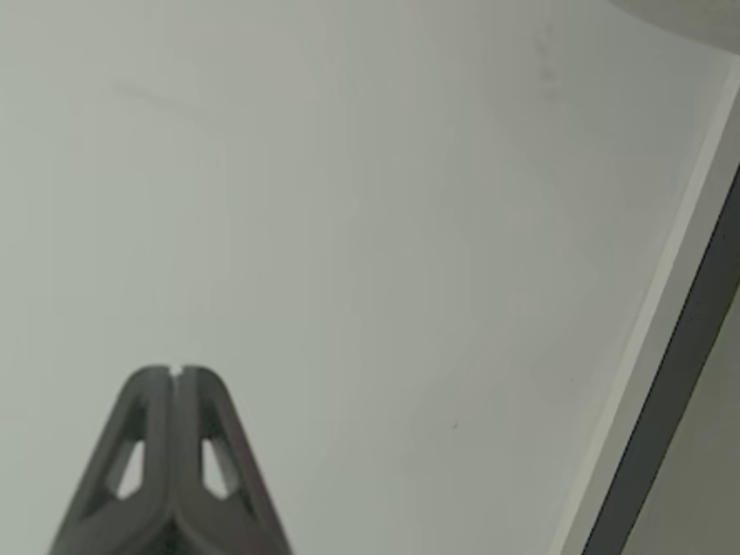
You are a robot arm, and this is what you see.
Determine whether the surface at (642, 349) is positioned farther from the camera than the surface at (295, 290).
Yes.

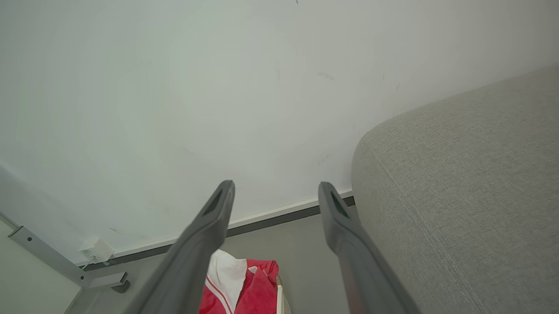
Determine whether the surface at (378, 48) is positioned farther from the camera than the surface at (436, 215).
Yes.

